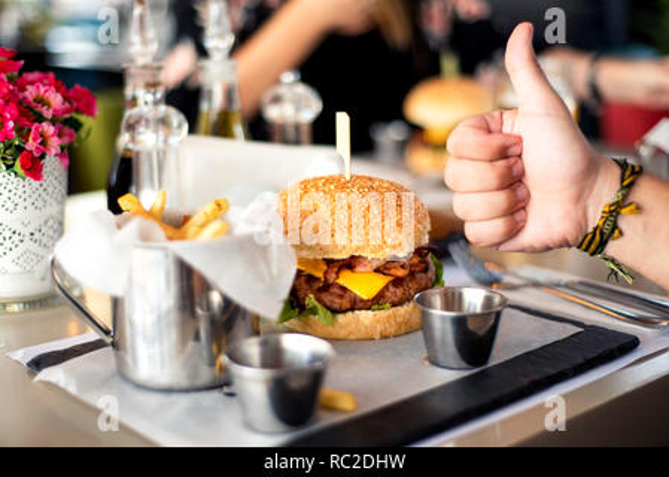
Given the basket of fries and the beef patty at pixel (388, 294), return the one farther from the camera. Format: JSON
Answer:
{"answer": "beef patty"}
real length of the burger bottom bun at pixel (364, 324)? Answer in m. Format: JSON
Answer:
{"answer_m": 0.097}
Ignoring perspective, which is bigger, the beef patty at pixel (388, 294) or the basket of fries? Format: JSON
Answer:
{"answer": "basket of fries"}
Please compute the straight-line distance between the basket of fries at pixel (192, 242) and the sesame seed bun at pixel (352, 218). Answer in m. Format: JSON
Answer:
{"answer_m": 0.169}
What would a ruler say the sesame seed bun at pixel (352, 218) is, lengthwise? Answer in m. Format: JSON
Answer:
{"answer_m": 0.110}
